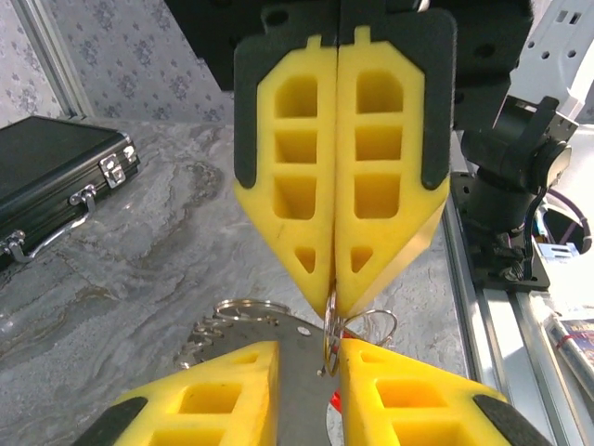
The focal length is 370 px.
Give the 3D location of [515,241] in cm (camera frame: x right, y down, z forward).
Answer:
(22.8, 1.9, 38.4)

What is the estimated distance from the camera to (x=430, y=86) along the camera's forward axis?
0.263ft

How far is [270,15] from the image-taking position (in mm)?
97

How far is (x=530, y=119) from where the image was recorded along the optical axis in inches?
12.12

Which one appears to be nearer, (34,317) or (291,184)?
(291,184)

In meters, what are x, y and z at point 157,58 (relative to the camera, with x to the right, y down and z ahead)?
(-0.278, -0.319, 0.696)

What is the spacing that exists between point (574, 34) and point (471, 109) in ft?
0.81

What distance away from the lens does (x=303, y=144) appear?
0.09 m

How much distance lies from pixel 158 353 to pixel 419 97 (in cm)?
30.8

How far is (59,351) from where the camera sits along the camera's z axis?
1.033 ft

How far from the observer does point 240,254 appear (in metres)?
0.40

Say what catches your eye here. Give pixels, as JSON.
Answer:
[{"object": "keyring", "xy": [330, 336]}]

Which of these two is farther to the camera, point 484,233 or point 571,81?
point 484,233

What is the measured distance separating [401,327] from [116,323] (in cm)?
26.1

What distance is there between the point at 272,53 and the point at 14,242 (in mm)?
414

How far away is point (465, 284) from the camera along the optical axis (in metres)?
0.36

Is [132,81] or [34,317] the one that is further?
[132,81]

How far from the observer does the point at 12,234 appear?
379mm
